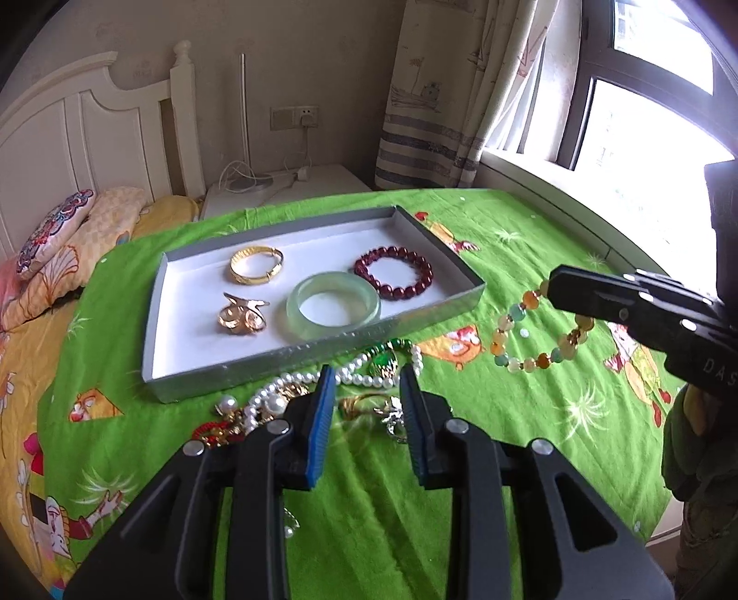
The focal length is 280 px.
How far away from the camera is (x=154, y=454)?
0.133 m

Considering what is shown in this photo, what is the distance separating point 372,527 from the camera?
0.411ft

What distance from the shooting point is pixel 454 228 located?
38.2 centimetres

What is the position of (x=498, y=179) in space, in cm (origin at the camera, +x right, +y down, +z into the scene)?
(31.4, -30.0, 58.7)

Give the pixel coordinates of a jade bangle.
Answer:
(332, 306)

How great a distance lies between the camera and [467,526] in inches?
1.54

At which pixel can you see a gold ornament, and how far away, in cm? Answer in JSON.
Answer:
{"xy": [242, 313], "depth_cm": 21.7}

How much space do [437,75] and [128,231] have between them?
976 millimetres

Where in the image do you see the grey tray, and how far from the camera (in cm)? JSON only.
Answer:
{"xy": [461, 302], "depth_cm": 23.9}

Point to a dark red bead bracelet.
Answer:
(394, 272)

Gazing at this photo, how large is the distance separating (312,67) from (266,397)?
103.5 centimetres

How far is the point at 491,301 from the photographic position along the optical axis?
0.274m

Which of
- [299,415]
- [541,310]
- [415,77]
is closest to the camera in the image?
[299,415]

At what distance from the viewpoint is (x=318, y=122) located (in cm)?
86.8

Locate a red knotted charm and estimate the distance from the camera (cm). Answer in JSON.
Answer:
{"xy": [216, 427], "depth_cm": 15.3}

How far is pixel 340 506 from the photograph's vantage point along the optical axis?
13.4 centimetres

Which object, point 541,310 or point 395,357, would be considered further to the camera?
point 541,310

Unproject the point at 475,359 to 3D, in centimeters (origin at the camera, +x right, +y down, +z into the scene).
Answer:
(8.9, 4.6, 22.1)

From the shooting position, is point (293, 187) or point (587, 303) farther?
point (293, 187)

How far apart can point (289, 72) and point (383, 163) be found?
47.7 cm

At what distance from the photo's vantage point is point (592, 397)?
191mm

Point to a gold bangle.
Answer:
(256, 269)

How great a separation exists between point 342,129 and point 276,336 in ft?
3.211
